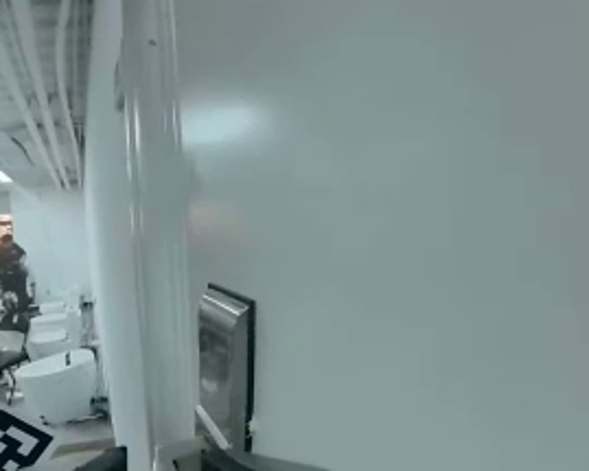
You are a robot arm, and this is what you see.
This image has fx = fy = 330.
> Please tell me the depth of the spot at (408,171) as seen from the camera. Give it in centimeters. Return JSON.
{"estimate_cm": 11.0}
> What's the range from the camera to the spot at (228,84) in centimeters? Return JSON.
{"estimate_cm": 20.6}
> Give the depth of the spot at (244,261) relative to the camera. Give it in centimeters. Return JSON.
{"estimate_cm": 20.2}
> does the spot at (149,226) sit closer to the lens than the spot at (360,23) does
Return JSON.
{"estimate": false}
